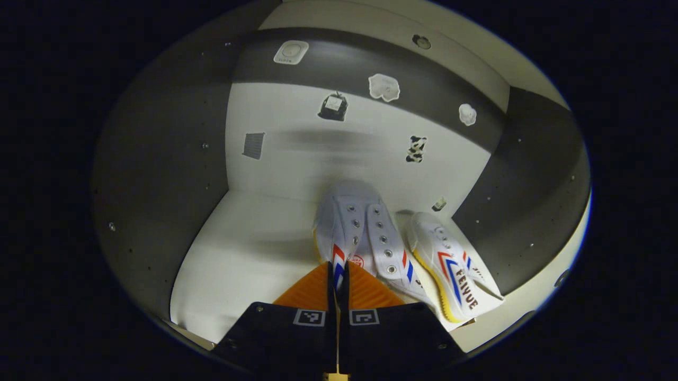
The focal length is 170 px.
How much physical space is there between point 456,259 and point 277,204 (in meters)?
0.272

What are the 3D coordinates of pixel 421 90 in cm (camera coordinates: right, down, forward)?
(10.9, -15.6, 16.7)

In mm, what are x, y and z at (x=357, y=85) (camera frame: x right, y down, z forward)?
(22, -147, 166)

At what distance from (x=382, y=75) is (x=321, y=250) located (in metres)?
0.233

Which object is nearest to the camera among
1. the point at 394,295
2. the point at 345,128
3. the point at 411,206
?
the point at 394,295

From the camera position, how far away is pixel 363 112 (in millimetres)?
189

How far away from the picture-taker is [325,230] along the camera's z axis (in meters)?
0.154

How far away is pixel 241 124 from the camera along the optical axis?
7.19 inches

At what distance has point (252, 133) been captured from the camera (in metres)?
0.194

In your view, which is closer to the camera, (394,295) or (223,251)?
(394,295)

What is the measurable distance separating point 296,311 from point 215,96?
24.1 centimetres

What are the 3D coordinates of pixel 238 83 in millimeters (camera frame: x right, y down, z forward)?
(-131, -162, 144)

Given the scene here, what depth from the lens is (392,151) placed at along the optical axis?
0.226 metres

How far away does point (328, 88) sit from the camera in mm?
167

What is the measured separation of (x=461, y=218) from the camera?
1.010 feet

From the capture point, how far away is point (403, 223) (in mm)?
285

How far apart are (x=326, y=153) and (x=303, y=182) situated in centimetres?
6.3

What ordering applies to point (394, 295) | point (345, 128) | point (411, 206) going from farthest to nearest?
point (411, 206) > point (345, 128) > point (394, 295)

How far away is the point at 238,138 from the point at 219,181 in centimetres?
7.8

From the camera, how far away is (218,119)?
0.513ft

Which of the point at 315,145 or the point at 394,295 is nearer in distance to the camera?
the point at 394,295

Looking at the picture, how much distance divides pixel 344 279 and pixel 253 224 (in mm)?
150

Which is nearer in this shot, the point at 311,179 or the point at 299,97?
the point at 299,97
